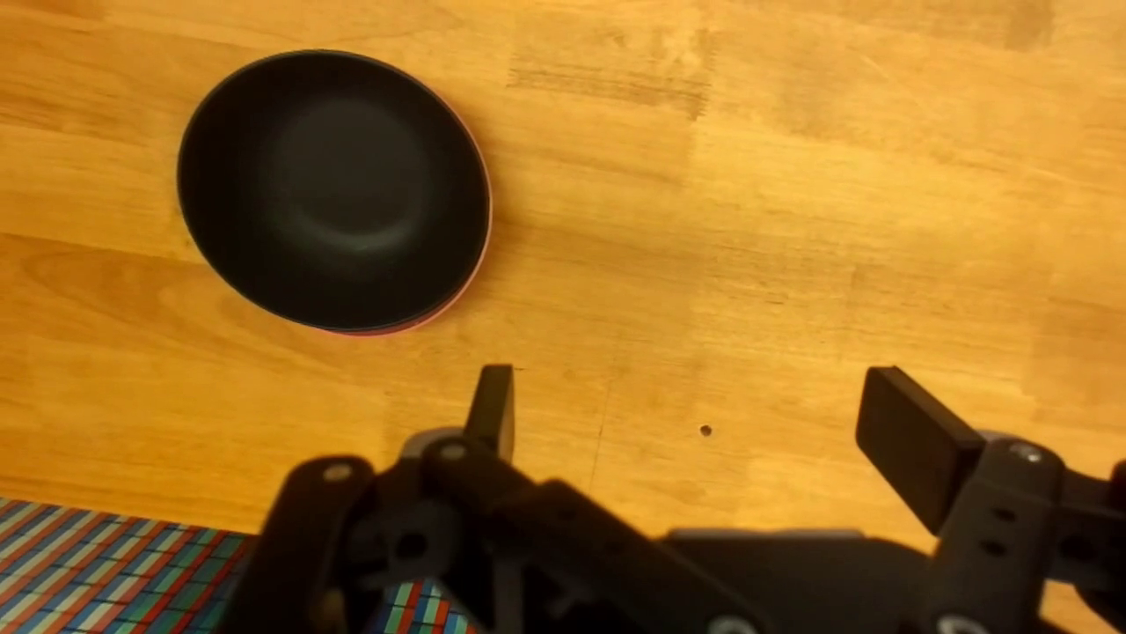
Input: Looking at this photo, what's the depth of the black bowl? (in centimetres) Round it.
Output: 45
Input: Find the true width of the black bowl. (in centimetres) Round it.
Output: 20
